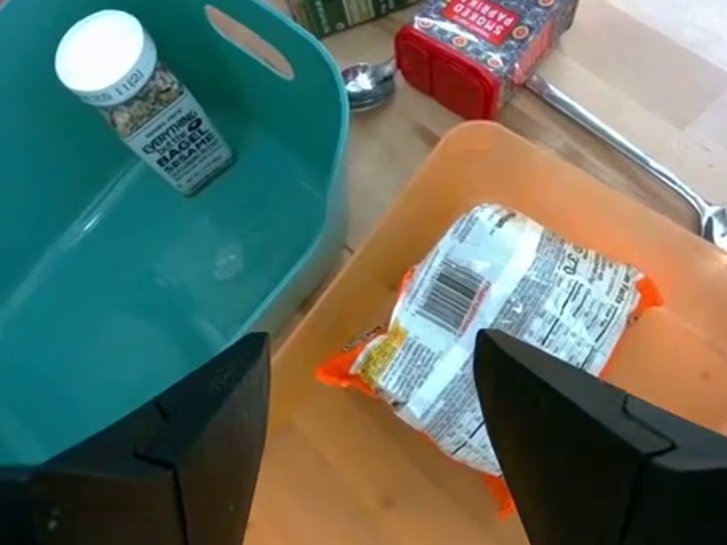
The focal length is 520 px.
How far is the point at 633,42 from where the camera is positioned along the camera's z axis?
1.028 feet

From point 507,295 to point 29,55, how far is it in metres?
0.259

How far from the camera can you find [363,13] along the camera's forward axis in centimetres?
33.3

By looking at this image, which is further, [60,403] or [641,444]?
[60,403]

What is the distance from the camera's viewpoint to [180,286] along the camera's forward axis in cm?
30.9

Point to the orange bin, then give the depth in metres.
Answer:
[658,388], 0.262 metres

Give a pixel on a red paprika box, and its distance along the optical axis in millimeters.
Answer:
(498,36), 278 millimeters

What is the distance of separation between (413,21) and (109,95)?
163 millimetres

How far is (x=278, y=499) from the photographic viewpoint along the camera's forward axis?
0.893 ft

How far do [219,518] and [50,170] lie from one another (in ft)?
0.951

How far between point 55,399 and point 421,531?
0.222m

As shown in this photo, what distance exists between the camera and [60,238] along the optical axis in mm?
323

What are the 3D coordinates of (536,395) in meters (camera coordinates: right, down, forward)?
(0.027, 0.019, 0.082)

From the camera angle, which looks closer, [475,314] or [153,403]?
[153,403]

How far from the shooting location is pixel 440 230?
272 millimetres

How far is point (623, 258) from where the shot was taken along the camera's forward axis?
250mm

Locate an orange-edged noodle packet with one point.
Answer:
[511, 290]

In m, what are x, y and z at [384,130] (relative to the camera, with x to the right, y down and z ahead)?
(0.012, -0.087, 0.321)

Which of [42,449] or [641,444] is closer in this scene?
[641,444]

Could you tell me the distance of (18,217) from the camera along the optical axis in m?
0.295

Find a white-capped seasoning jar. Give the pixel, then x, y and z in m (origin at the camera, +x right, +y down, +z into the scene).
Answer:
(137, 104), at (-0.108, -0.080, 0.242)
